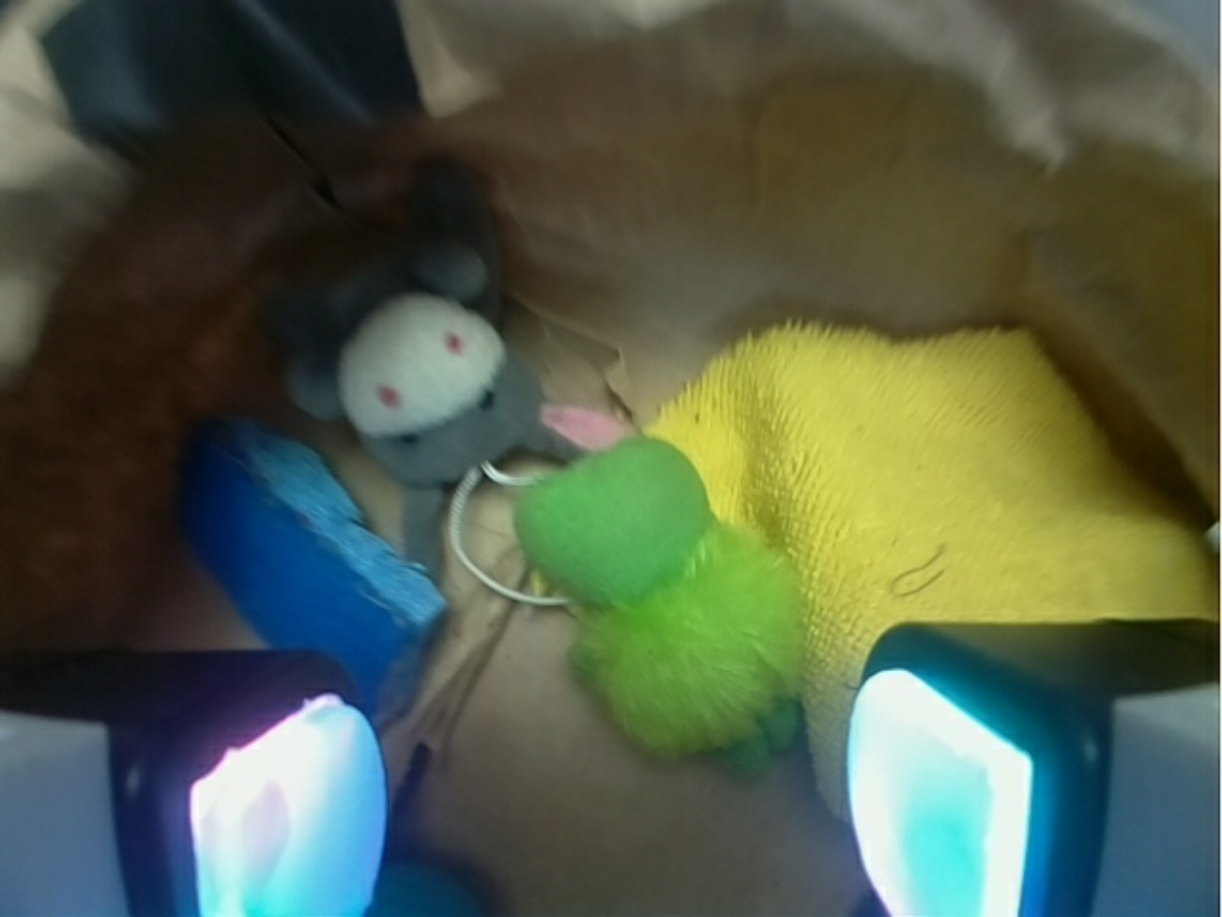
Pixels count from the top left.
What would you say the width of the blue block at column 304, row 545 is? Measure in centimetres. 3.2 centimetres
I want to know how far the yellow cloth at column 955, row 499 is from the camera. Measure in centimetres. 12.0 centimetres
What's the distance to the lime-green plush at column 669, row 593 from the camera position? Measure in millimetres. 114 millimetres
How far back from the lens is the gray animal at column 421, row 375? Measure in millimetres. 116 millimetres
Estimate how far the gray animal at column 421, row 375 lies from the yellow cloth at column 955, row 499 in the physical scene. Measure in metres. 0.105 metres
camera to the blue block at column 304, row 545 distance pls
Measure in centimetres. 12.6 centimetres
